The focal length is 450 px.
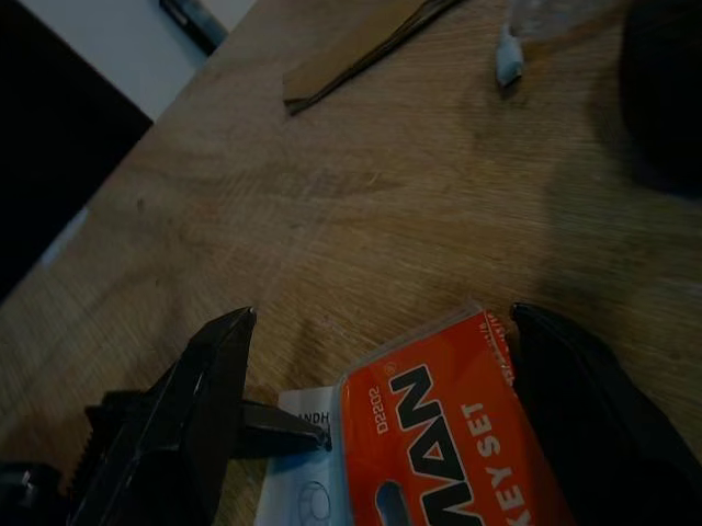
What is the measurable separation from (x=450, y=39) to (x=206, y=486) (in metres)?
0.215

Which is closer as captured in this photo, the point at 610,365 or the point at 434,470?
the point at 610,365

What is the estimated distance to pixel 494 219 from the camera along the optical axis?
14.2 cm

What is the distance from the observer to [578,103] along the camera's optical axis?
147 millimetres

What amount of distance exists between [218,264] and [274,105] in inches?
5.31

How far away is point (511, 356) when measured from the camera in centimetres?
10.8

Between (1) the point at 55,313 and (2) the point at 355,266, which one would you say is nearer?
(2) the point at 355,266

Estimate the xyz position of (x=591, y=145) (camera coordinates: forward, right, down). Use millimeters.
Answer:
(136, 73, -34)

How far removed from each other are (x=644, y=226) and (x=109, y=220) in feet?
1.226

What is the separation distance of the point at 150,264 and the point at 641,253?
0.258m

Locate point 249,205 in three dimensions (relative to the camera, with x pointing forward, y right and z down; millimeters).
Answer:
(247, -55, -28)

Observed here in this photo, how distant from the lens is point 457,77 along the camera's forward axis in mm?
195

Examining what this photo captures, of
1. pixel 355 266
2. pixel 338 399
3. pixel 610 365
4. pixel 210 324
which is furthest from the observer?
pixel 355 266

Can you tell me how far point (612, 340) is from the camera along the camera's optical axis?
106 millimetres

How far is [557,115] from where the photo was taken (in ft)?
0.491

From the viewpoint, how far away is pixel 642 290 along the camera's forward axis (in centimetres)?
10.7

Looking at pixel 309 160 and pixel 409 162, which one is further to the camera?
pixel 309 160

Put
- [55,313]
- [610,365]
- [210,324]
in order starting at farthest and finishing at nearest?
[55,313] → [210,324] → [610,365]

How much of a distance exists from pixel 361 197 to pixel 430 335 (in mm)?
84

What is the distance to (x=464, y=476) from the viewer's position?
0.317 feet

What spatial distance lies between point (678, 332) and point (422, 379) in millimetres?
58

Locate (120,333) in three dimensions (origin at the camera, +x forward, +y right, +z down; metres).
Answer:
(0.252, -0.129, 0.044)

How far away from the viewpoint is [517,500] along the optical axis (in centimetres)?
8.9
